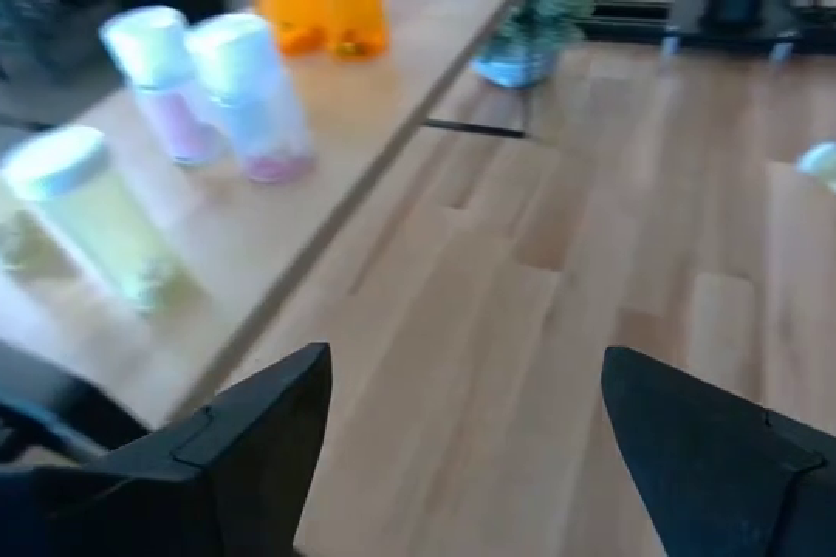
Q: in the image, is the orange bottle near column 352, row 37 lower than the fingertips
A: no
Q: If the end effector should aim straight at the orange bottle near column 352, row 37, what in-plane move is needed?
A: left 5.8 centimeters / up 9.1 centimeters
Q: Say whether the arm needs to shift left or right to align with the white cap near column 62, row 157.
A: left
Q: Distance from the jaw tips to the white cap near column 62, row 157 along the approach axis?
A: 4.6 centimeters
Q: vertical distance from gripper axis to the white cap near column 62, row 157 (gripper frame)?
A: up 4.1 centimeters
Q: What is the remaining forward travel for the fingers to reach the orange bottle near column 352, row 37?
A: 23.0 centimeters
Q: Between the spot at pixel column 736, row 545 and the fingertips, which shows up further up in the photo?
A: the fingertips
